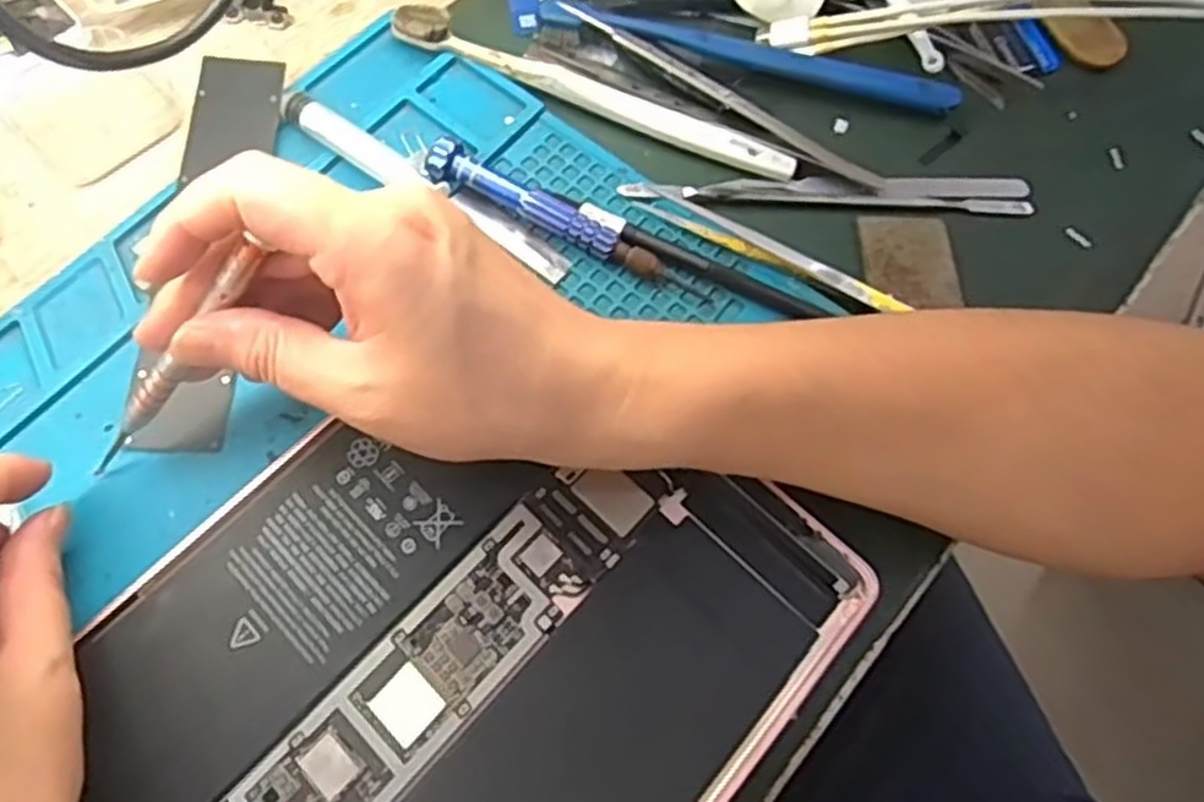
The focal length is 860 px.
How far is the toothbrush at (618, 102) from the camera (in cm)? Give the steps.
Edge pixels: (392, 14), (796, 174)
True span parallel to the image plane ~ 18.7 cm
Span in pixels = sqrt((796 - 392)**2 + (174 - 14)**2) = 435 px
Depth = focal length * true span / span in pixels = 860 * 18.7 / 435 = 37.0 cm
